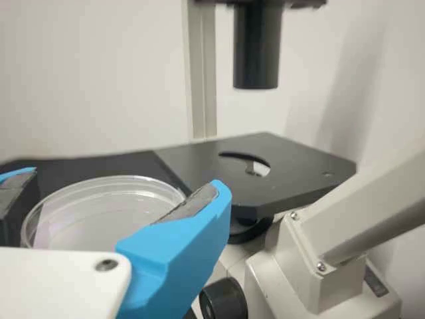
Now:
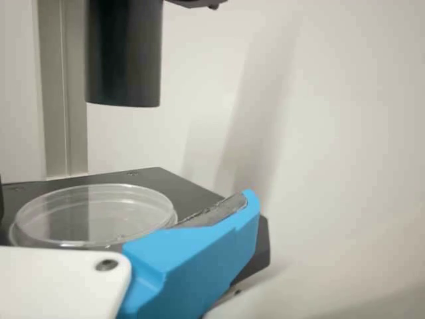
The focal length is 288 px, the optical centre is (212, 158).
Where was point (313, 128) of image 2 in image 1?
[394, 125]
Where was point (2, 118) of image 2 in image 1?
[142, 130]
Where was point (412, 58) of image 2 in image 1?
out of view
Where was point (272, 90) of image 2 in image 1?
[359, 96]
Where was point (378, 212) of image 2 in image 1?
out of view
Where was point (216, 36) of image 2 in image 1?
[311, 57]
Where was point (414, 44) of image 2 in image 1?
out of view
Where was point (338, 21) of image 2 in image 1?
[410, 43]
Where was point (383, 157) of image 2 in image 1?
out of view
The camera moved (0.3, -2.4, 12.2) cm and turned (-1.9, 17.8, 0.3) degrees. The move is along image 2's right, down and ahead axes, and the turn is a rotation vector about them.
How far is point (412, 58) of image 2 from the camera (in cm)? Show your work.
Match in image 1: out of view, so can't triangulate
Depth ≈ 21.7 cm
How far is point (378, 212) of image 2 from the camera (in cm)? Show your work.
Match in image 1: out of view, so can't triangulate
Depth ≈ 25.8 cm
